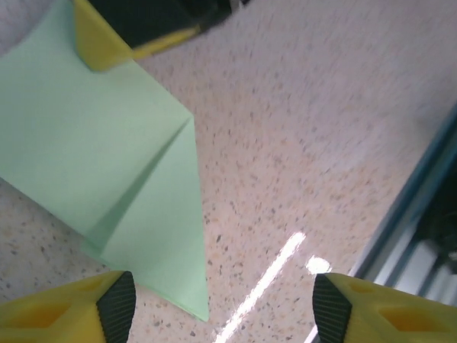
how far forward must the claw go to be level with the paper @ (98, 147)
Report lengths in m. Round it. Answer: 0.09 meters
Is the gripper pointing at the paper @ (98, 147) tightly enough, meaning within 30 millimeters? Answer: no
